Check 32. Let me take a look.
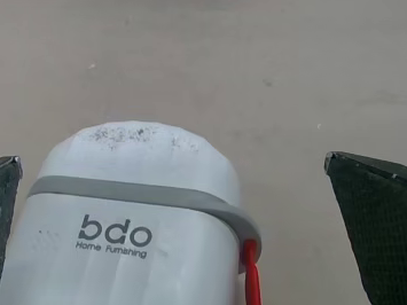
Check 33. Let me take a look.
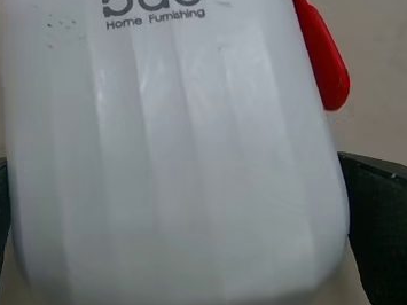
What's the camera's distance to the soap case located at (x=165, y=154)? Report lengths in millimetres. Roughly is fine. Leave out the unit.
75
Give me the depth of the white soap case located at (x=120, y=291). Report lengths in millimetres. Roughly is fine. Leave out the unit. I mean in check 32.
105
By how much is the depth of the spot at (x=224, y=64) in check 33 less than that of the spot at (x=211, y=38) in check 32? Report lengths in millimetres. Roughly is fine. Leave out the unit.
159
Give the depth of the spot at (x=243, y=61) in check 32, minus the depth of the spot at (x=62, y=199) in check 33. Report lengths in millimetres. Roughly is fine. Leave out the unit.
157
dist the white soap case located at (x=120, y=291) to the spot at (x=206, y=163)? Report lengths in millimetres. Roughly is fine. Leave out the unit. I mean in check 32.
48
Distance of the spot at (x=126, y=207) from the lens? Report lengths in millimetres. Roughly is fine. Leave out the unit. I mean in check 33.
72
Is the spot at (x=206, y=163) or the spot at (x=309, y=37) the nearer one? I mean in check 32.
spot at (x=206, y=163)
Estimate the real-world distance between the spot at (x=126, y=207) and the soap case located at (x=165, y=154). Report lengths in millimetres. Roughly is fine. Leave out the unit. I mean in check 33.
11
